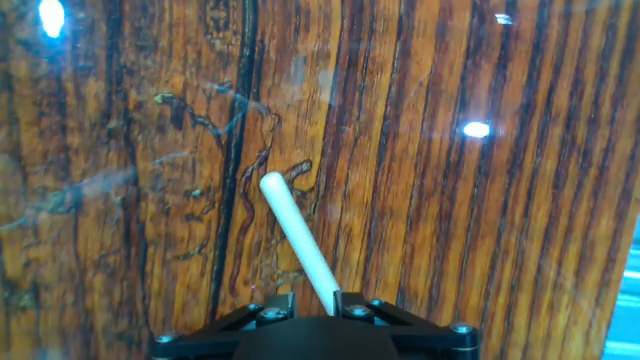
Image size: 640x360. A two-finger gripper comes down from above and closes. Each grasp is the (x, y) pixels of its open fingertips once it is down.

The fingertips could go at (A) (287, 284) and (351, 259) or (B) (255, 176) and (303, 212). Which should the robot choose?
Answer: A

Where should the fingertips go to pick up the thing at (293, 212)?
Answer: [[270, 257], [333, 219]]

